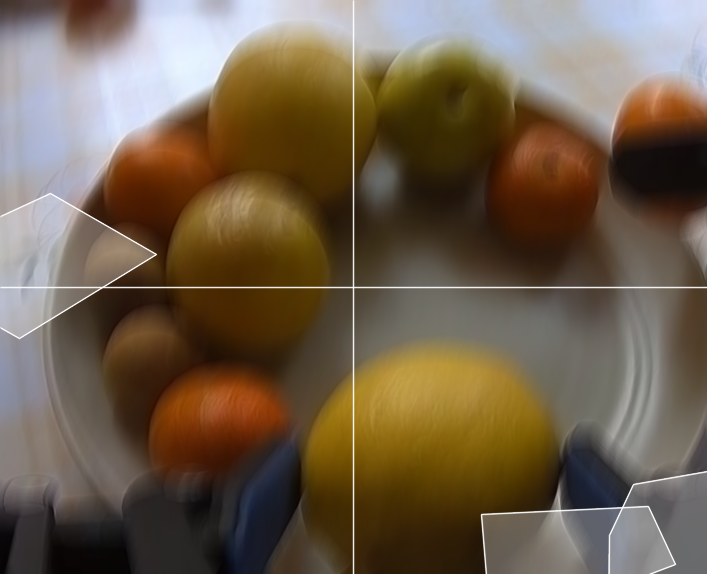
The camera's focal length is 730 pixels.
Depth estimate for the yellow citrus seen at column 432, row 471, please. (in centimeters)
11.8 centimetres
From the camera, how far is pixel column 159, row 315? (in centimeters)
20.3 centimetres
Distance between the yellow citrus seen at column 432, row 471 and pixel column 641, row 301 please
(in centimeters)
13.4 centimetres
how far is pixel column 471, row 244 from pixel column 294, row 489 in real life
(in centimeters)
13.1 centimetres
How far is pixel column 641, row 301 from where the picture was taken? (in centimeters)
22.3 centimetres
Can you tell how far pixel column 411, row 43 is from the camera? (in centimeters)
32.0 centimetres
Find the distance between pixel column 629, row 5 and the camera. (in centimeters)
35.2 centimetres
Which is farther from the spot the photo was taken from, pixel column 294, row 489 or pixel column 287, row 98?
Pixel column 287, row 98
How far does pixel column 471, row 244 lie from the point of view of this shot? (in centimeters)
24.1 centimetres
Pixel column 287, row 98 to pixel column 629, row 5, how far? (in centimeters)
23.7 centimetres
